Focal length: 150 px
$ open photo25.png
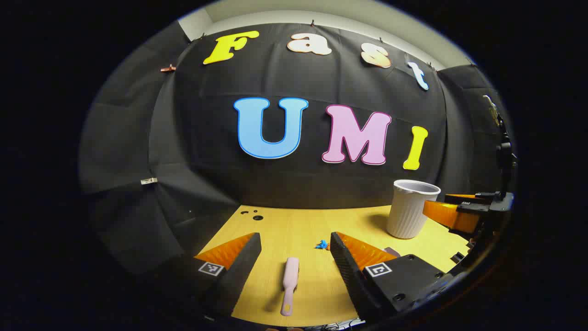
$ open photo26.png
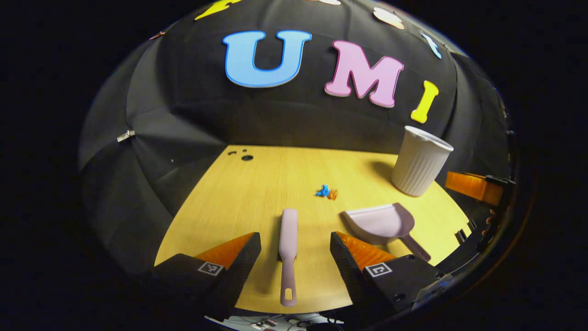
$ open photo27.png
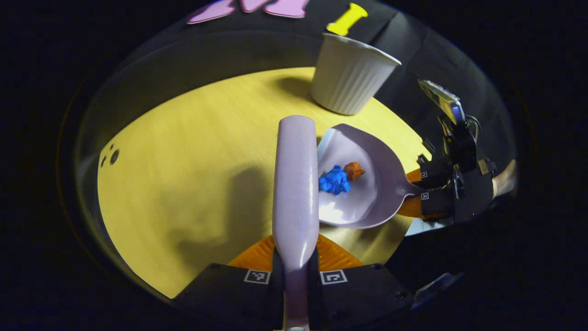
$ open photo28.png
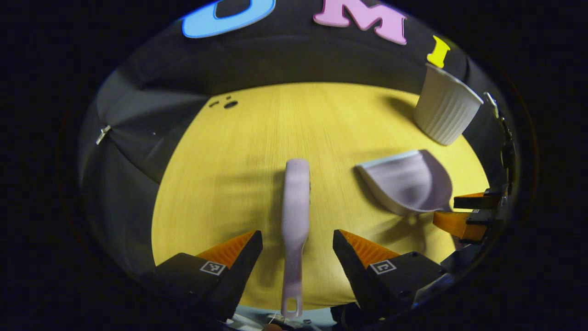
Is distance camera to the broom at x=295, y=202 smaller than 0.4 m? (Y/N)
Y.
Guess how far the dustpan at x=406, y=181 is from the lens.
About 0.231 m.
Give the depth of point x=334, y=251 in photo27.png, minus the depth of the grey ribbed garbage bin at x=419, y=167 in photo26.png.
-0.250 m.
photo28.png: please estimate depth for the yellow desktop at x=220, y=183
About 0.266 m.
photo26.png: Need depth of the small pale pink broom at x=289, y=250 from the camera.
About 0.206 m.
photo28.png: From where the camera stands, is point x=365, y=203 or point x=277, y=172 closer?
Point x=365, y=203.
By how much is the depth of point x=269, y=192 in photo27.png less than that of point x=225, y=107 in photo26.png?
0.311 m.
